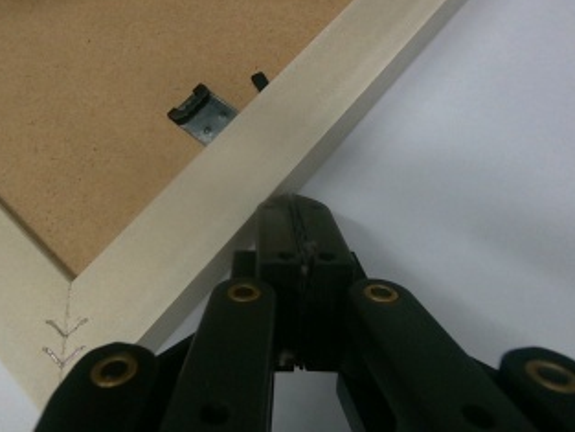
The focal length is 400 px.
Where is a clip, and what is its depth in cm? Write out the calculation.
Pixel: (201, 111)
Endpoints: (187, 133), (215, 96)
Size in pixels = √((215 − 187)² + (133 − 96)²) = 46 px
Physical size ≈ 1.9 cm
Depth = focal length × physical size / size in pixels = 400 × 1.9 / 46 = 16.5 cm
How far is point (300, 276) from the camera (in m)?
0.08
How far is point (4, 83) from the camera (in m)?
0.18
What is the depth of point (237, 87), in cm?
15.9
